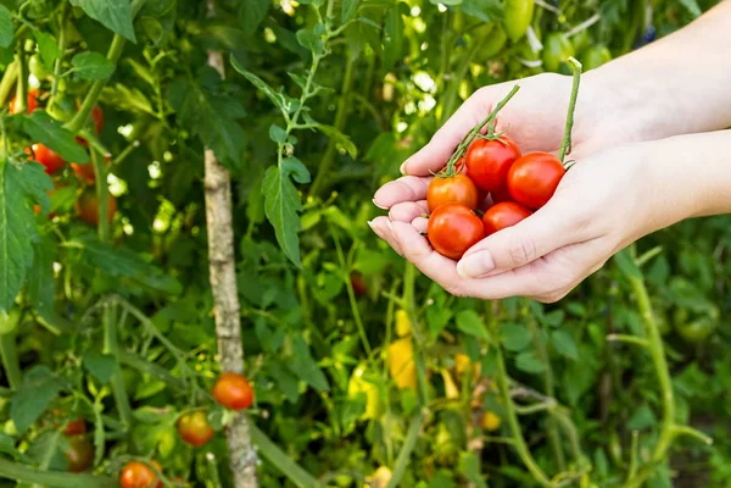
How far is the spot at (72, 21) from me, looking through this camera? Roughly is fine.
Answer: approx. 762 millimeters
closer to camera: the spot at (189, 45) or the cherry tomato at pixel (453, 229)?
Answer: the cherry tomato at pixel (453, 229)
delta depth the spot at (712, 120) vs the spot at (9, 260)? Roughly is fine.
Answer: approx. 154 millimeters
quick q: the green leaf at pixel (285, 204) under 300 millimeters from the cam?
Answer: nope
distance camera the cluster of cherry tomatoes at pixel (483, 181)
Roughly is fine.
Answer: approx. 748 millimeters
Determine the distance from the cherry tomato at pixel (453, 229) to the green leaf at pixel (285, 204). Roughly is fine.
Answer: approx. 97 millimeters
